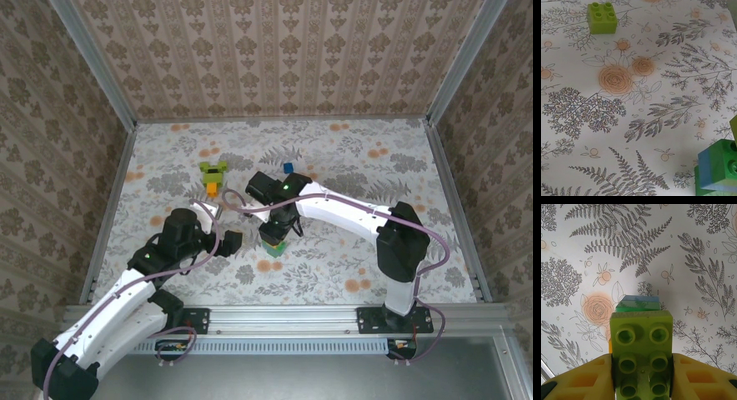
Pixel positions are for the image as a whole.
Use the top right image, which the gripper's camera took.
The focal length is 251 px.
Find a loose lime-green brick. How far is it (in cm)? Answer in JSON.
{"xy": [602, 17], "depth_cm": 30.1}
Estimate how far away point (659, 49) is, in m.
0.324
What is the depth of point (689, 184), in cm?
25.3
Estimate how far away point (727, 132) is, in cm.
29.2
